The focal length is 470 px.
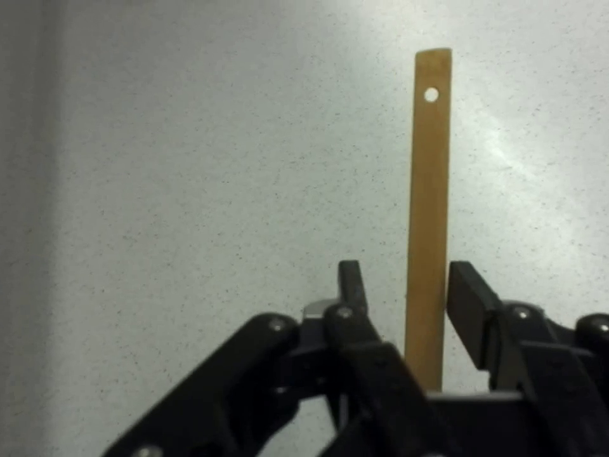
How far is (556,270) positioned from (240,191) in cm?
24.6

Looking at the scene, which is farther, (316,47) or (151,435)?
(316,47)

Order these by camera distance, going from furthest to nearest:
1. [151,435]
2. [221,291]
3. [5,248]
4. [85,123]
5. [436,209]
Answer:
[85,123] → [5,248] → [221,291] → [436,209] → [151,435]

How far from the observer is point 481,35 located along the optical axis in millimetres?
401

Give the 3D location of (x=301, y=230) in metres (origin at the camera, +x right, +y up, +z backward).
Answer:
(-0.002, -0.002, -0.361)

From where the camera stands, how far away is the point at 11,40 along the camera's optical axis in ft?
1.820

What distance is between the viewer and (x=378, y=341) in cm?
10.6

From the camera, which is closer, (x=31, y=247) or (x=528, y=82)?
(x=528, y=82)

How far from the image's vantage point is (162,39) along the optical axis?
1.741ft

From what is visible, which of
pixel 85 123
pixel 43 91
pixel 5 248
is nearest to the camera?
pixel 5 248

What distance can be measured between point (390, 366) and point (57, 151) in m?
0.488

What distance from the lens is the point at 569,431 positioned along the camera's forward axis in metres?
0.074

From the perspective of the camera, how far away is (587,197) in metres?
0.310

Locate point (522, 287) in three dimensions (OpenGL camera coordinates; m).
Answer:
(0.140, -0.038, -0.295)

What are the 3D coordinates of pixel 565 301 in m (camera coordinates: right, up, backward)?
(0.162, -0.045, -0.284)

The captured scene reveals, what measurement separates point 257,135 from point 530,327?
33.8cm

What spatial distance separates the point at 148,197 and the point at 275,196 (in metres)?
0.123

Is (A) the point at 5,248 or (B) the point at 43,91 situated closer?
(A) the point at 5,248

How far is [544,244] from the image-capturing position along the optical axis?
30.4 cm

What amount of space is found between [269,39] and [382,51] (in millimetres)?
123

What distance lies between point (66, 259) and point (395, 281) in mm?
287

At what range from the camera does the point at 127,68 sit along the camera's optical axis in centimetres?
52.0

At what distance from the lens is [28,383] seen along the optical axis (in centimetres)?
36.6
